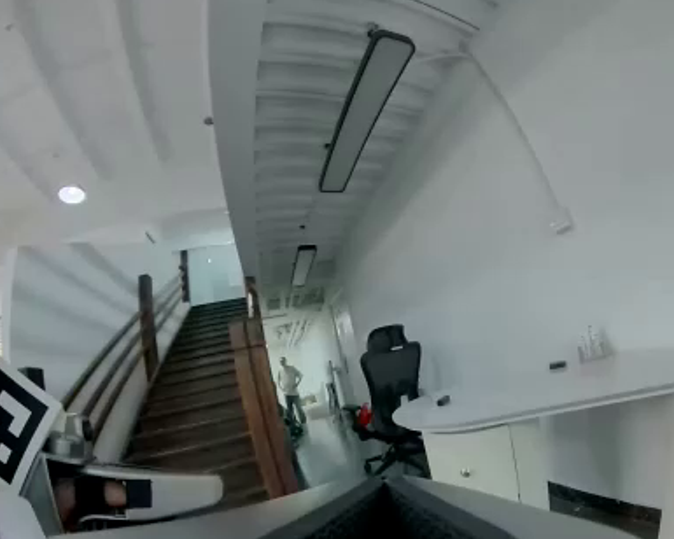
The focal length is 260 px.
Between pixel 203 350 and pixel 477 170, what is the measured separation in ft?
11.29

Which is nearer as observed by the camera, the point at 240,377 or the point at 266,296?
the point at 240,377

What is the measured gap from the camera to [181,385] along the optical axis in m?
2.55

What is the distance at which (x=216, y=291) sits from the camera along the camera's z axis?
5.01m

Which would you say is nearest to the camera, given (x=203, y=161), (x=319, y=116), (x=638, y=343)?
(x=638, y=343)

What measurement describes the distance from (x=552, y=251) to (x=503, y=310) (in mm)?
403

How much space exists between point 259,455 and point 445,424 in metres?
1.01

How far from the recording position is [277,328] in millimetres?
4680

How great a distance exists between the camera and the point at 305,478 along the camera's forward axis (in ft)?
6.63

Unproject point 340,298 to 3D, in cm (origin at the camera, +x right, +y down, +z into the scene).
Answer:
(4.7, 43.2, 404.0)

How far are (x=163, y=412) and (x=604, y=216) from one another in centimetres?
333.7

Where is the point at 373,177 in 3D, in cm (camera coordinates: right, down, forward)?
(32.2, -87.1, 252.2)

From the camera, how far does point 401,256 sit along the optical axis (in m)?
2.20

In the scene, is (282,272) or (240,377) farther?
(282,272)

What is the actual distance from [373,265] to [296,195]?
1.02 m

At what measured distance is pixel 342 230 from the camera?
11.036 feet

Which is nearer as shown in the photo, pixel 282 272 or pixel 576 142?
pixel 576 142

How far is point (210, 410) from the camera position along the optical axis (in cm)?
214.2

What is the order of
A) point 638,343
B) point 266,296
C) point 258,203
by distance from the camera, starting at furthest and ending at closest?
point 266,296 > point 258,203 > point 638,343

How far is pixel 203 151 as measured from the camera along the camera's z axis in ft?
12.29

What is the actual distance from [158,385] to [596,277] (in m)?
3.72

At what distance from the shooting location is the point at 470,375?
1.40m

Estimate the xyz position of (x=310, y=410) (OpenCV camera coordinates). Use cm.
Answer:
(-55.7, 249.3, 435.0)
